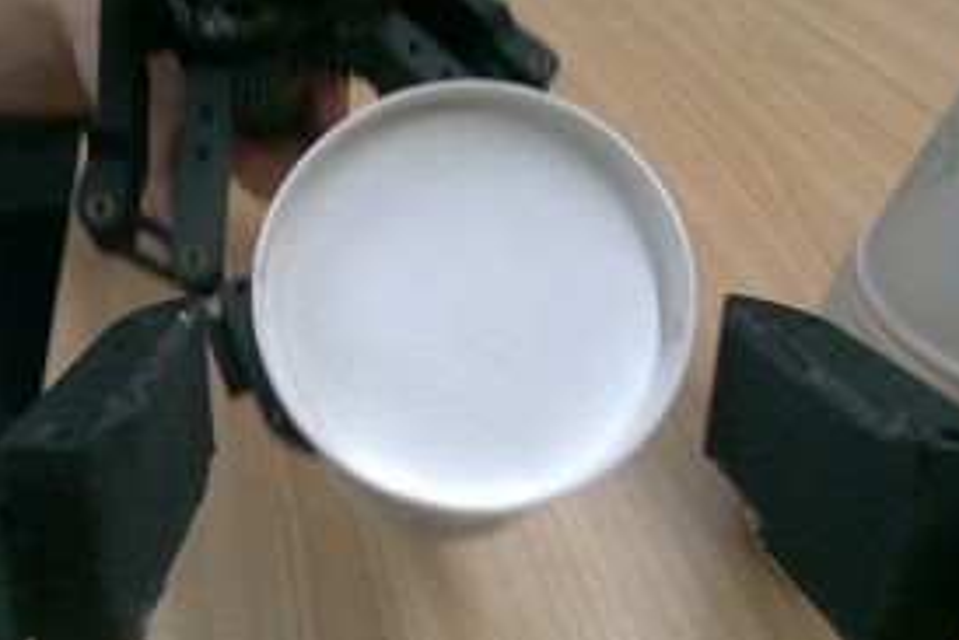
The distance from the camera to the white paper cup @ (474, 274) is 10.3 cm.
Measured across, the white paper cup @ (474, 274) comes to 5.7 cm.
